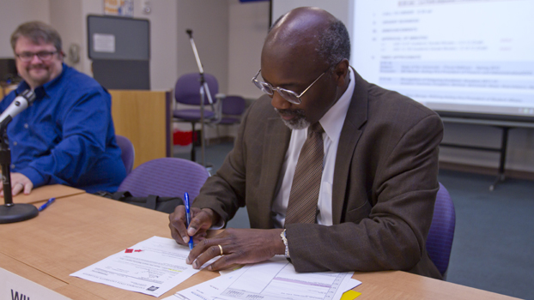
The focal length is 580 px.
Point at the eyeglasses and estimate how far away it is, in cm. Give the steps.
Location: (282, 91)
Opposite edges: (252, 81), (308, 89)
Size in pixels = √((308 - 252)² + (89 - 81)²) = 57 px
Real size ≈ 13.4 cm
Distance = focal length · real size / size in pixels = 580 · 13.4 / 57 = 136.4 cm
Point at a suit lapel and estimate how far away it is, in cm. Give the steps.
Location: (348, 145)
Opposite edges: (332, 222), (361, 78)
Size in pixels = √((361 - 332)² + (222 - 78)²) = 147 px
Real size ≈ 36.1 cm
Distance = focal length · real size / size in pixels = 580 · 36.1 / 147 = 142.4 cm
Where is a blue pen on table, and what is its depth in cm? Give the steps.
Location: (188, 218)
Opposite edges: (185, 193), (191, 249)
Size in pixels = √((191 - 185)² + (249 - 193)²) = 56 px
Real size ≈ 13.8 cm
Distance = focal length · real size / size in pixels = 580 · 13.8 / 56 = 142.9 cm
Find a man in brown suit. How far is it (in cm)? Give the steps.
Location: (354, 165)
Opposite edges: (300, 270), (342, 23)
Size in pixels = √((342 - 300)² + (270 - 23)²) = 251 px
Real size ≈ 59.6 cm
Distance = focal length · real size / size in pixels = 580 · 59.6 / 251 = 137.7 cm
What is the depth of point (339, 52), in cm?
138.3
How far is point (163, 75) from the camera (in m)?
5.559
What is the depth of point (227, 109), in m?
5.983
